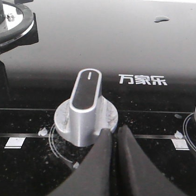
The left/right displacement of the silver knob at (x=85, y=107) relative to the tool tip is 1.7 cm to the left.
Measured in the wrist cam image, the silver knob at (x=85, y=107)'s vertical distance from the end effector's aim line is 0.8 cm up.
